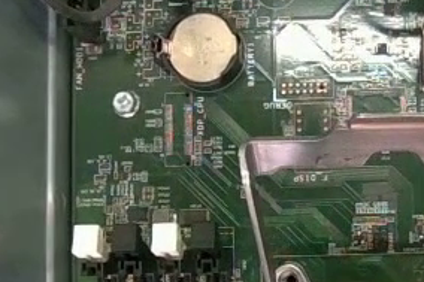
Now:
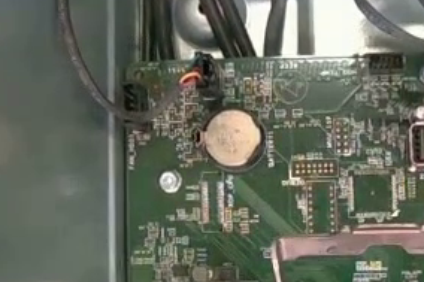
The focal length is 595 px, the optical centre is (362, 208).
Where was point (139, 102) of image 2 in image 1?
[86, 2]
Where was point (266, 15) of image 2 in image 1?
out of view
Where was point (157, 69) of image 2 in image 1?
out of view
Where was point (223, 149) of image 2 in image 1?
[190, 62]
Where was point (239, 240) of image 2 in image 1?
[211, 177]
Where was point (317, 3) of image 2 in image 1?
out of view
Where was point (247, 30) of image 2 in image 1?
out of view
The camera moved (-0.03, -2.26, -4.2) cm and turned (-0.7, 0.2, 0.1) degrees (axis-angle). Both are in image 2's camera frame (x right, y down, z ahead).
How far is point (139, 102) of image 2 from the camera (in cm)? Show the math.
Same point in image 1: (86, 2)
Lens distortion: small
Without the rotation = (86, 2) rotated by (0.7, -0.2, -0.1) degrees = (82, -6)
Disparity in y = -6 − 102 = -108 px
Pixels from centre = -6 − 208 = -214 px
Depth = (focal length × move down − pixels from centre × move ahead) / disparity = (595 × (-2.26) − (-214) × (-4.2)) / (-108) = (-1344.7 − 898.8) / (-108) = -2243.5 / (-108) = 20.8 cm
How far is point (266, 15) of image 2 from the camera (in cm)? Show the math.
Same point in image 1: out of view, so can't triangulate
Estimated depth ≈ 23.2 cm
